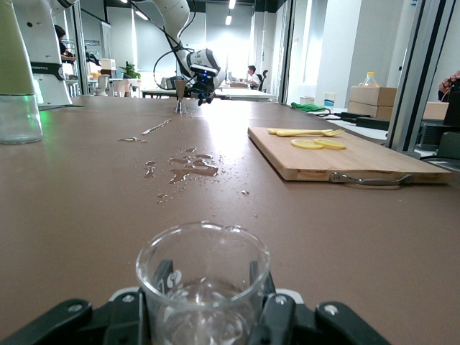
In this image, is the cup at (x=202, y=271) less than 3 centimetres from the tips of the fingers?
yes

